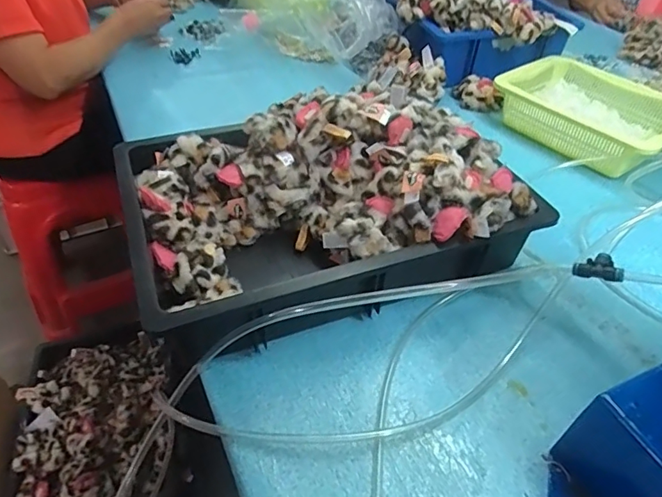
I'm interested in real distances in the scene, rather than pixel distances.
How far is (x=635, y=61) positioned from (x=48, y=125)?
1.313 m

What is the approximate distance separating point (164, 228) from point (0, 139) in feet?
2.464

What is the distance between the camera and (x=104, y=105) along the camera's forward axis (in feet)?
3.438

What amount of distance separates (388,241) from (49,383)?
0.892 metres

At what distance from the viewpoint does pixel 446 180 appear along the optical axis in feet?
1.582

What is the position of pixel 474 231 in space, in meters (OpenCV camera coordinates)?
(0.146, -0.017, 0.486)

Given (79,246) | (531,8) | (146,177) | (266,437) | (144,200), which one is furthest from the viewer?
(79,246)

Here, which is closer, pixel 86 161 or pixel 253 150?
pixel 253 150

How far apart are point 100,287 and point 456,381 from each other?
1.089 metres

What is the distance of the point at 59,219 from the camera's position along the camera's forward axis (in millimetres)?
1147

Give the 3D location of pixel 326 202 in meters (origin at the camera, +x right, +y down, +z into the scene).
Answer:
(-0.005, -0.058, 0.607)

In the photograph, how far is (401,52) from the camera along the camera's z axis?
3.083 feet

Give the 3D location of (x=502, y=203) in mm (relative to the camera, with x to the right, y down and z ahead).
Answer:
(176, -46, 493)

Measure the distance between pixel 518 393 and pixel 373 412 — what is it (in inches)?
5.82

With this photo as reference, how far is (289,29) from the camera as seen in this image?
3.511ft

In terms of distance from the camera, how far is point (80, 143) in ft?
3.561

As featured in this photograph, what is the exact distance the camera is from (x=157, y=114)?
94.9cm

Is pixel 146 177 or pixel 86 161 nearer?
pixel 146 177

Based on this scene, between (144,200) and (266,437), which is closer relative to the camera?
(266,437)

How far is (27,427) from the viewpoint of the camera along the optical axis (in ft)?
3.196

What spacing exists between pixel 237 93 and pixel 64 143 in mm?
401

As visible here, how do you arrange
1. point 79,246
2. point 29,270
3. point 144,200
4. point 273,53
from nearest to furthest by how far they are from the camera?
1. point 144,200
2. point 273,53
3. point 29,270
4. point 79,246

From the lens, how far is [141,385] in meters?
1.021
